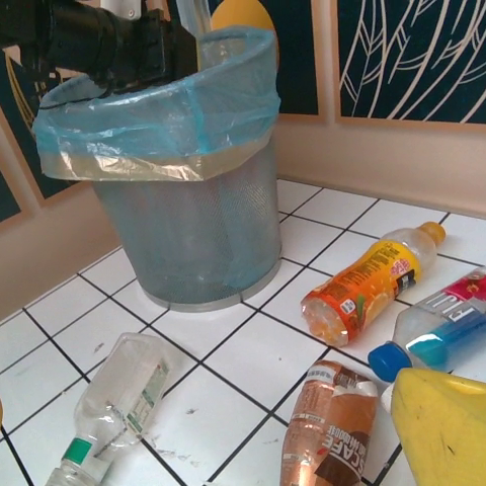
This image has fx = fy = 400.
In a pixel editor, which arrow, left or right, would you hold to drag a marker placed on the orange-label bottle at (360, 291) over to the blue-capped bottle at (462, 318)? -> right
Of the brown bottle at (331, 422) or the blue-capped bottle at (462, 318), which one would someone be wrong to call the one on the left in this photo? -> the blue-capped bottle
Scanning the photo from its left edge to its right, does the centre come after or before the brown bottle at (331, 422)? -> before
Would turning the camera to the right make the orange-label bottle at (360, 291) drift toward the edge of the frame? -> no
